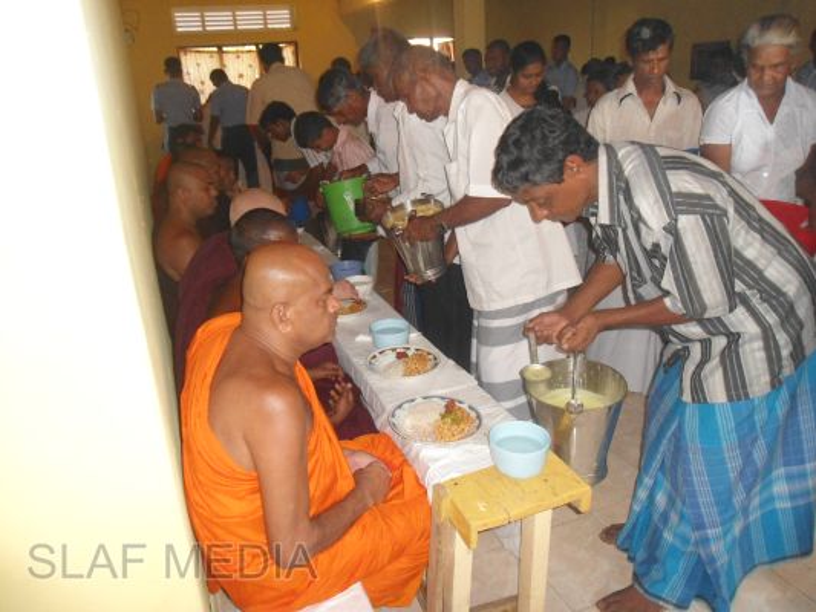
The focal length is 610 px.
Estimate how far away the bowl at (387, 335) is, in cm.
222.0
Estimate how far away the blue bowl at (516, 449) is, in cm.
141.7
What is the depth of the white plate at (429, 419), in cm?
162.0
